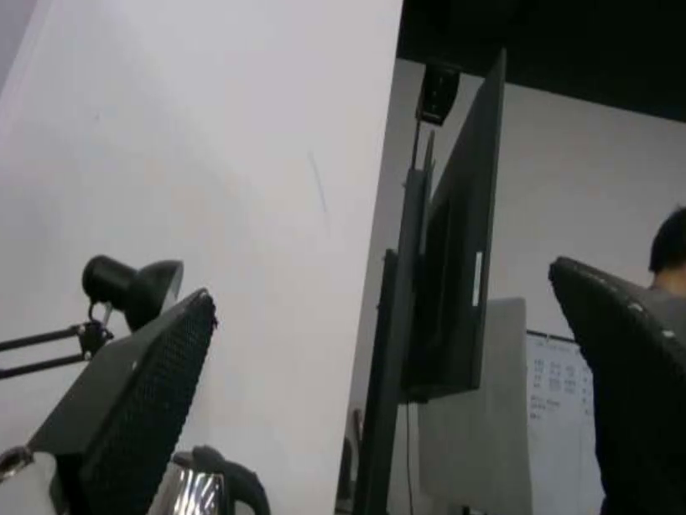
I need the actual distance from the surface at x=465, y=242 to the surface at x=619, y=6, not the on-screen one. In m, please. Format: JSON Answer: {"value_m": 2.59}
please estimate depth for the surface at x=165, y=207
In m, please. Format: JSON Answer: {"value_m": 0.85}
the surface at x=526, y=27 vs the surface at x=465, y=242, which is further away
Format: JSON Answer: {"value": "surface at x=526, y=27"}
please estimate depth for the surface at x=240, y=178
In m, please. Format: JSON Answer: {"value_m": 0.86}
How far from the surface at x=240, y=178 is the surface at x=667, y=152, in m? Format: JSON Answer: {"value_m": 3.33}
